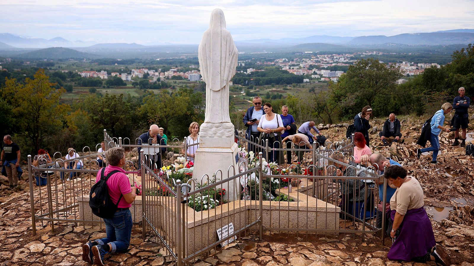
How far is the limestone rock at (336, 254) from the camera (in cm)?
466.4
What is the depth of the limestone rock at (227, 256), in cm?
471.9
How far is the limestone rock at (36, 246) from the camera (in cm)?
521.9
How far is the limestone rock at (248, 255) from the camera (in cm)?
469.1
